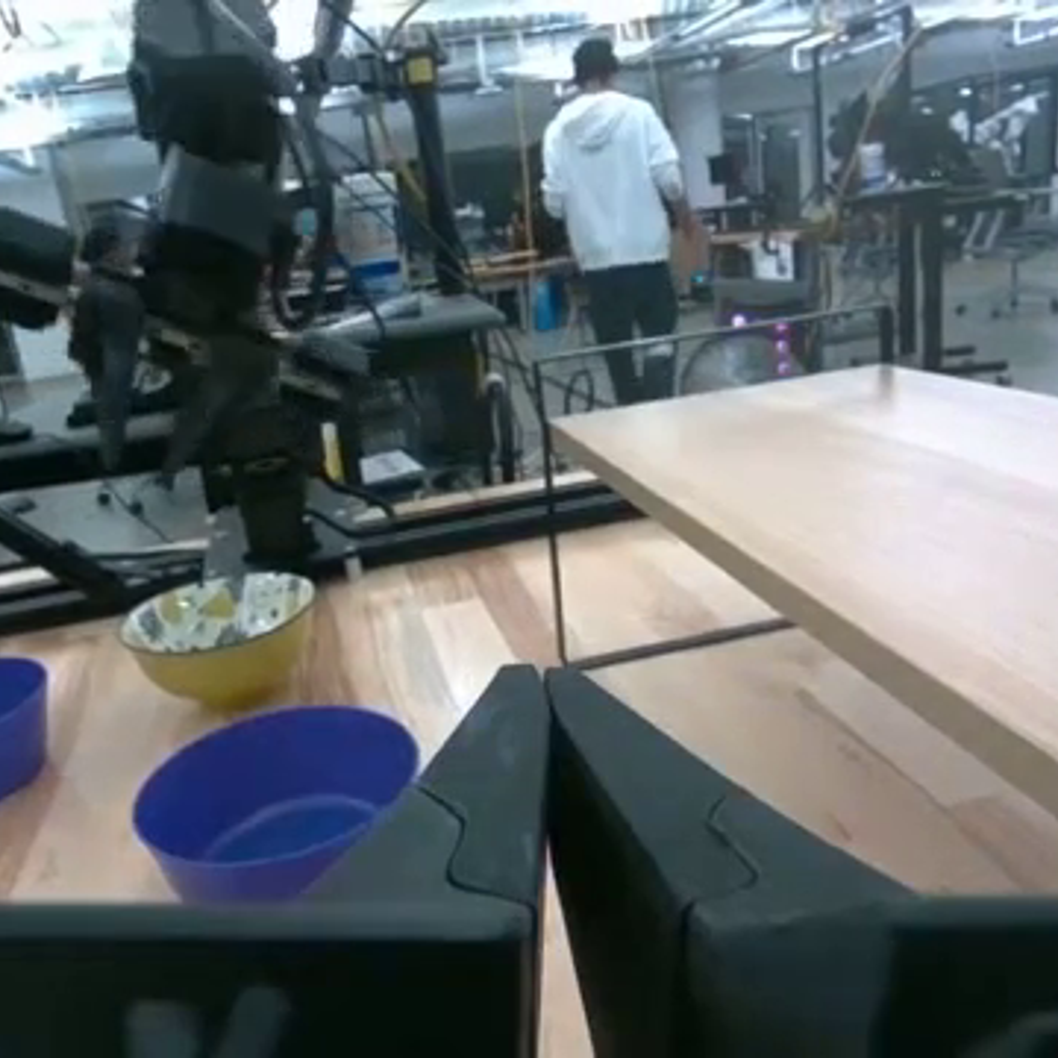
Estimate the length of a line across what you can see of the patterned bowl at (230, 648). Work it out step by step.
Physical size ~ 10.0 cm
Edge pixels: (136, 657), (311, 631)
Size in the image = sqrt((311 - 136)**2 + (657 - 631)**2) = 177 px
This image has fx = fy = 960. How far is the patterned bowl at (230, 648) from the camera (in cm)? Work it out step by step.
Depth = focal length * physical size / size in the image = 960 * 10.0 / 177 = 54.2 cm
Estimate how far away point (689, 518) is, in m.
0.32
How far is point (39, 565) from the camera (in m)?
0.75
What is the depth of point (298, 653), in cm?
58.6
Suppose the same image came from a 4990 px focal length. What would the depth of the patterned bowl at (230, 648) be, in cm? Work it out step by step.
Depth = focal length * physical size / size in the image = 4990 * 10.0 / 177 = 281.9 cm
